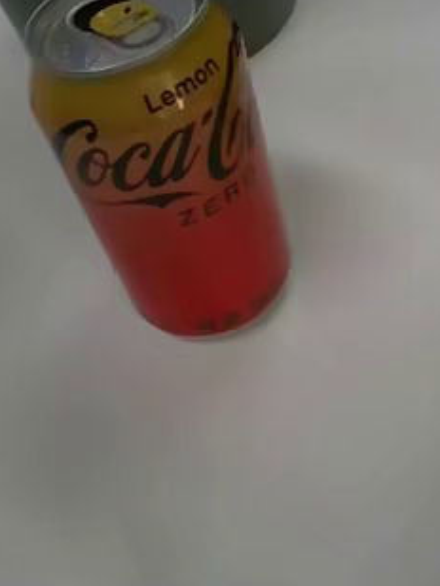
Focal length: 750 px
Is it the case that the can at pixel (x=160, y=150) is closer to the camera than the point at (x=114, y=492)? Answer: yes
